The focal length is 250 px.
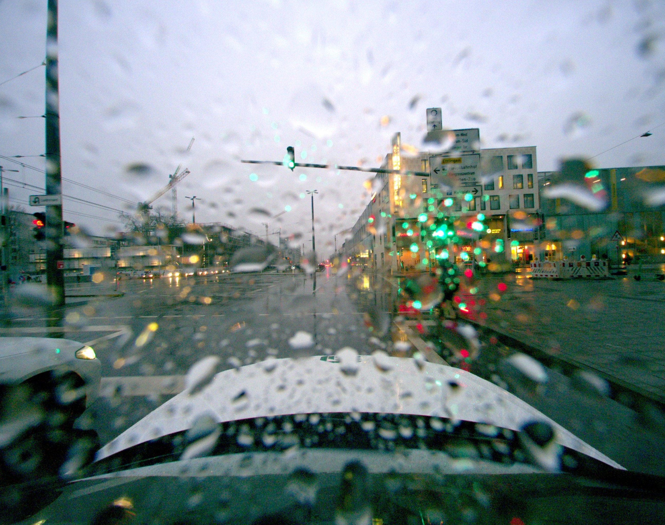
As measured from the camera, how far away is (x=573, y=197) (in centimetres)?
4699

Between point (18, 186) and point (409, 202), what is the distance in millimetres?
14749

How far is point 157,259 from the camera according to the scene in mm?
65990

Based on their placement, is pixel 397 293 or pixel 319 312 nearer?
pixel 319 312

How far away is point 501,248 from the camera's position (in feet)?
155

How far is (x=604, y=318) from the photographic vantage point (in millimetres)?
5613

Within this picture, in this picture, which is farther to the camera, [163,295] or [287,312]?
[163,295]

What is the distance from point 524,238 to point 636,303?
160ft

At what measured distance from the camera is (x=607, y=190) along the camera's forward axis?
46.7 metres

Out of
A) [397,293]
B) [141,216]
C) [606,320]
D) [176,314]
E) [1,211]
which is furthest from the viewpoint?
[141,216]

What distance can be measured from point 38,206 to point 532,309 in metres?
17.4

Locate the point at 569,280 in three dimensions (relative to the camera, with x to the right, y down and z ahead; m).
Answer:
(12.22, 1.03, 13.08)

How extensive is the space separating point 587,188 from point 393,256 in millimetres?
39355

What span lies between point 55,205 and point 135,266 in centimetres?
7062

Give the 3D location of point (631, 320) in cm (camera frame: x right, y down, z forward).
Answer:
(617, 123, 522)

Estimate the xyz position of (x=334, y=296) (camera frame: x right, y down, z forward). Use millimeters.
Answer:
(-113, 1590, 11181)

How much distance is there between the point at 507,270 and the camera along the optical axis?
75.6 ft

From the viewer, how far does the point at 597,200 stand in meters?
46.7

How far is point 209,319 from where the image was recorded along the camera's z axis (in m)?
7.04

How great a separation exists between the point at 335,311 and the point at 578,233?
59.0ft

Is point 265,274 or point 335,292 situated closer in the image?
point 335,292

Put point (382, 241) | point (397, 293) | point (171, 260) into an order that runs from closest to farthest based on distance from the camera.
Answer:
1. point (397, 293)
2. point (382, 241)
3. point (171, 260)

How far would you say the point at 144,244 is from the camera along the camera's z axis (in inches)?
3112
